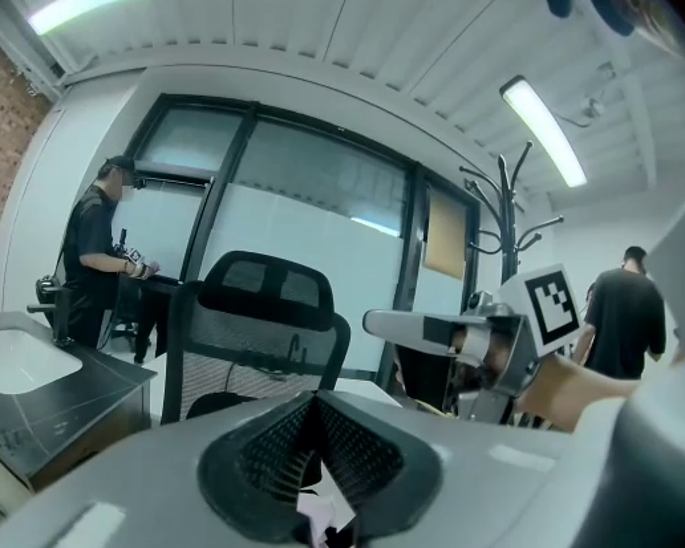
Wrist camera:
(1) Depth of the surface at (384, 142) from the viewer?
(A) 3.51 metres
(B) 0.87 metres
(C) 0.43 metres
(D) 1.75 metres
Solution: D
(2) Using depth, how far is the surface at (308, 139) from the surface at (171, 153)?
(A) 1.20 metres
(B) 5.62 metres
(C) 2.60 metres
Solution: A
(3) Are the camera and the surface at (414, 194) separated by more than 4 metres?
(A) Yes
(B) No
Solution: B
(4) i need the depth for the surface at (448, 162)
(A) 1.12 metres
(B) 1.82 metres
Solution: B
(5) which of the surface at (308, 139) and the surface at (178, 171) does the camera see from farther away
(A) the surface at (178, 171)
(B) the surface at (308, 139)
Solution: B
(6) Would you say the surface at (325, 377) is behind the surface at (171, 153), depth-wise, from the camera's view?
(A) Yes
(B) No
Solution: B
